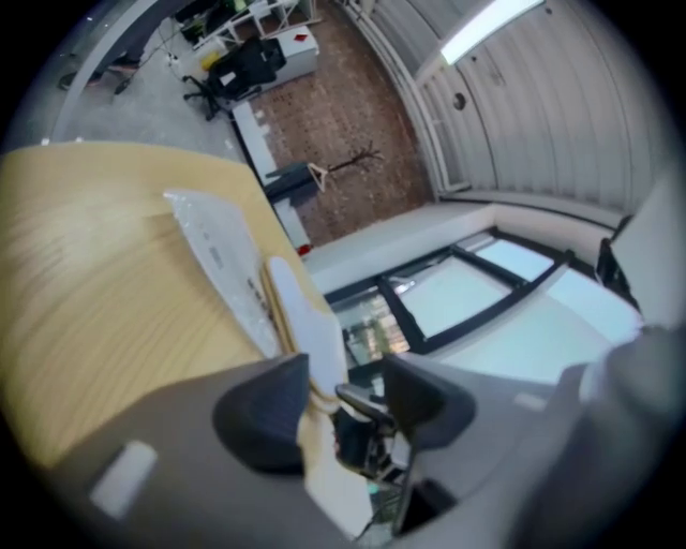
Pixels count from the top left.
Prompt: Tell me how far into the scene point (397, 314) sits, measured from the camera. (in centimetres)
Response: 110.4 centimetres

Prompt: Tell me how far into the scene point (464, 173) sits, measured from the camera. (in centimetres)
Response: 185.5 centimetres

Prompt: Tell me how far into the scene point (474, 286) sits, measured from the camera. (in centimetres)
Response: 111.4 centimetres

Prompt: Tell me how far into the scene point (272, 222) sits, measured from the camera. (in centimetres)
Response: 38.9 centimetres

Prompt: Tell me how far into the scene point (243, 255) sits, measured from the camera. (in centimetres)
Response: 22.2 centimetres

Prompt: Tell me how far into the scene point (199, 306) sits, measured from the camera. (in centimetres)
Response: 12.6 centimetres

